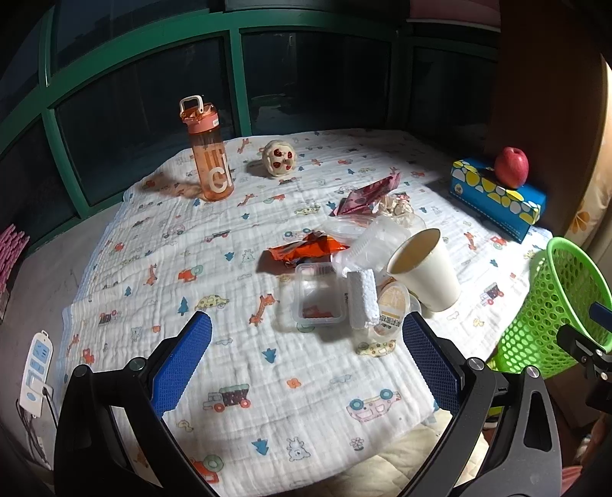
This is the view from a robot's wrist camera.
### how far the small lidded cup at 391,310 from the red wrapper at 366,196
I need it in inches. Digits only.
9.3

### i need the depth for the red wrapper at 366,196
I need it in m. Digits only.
0.409

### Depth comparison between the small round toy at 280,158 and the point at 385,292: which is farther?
small round toy at 280,158

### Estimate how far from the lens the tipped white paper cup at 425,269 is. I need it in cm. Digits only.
22.3

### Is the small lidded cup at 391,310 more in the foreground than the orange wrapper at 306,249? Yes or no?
yes

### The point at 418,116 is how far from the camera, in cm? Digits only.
77.0

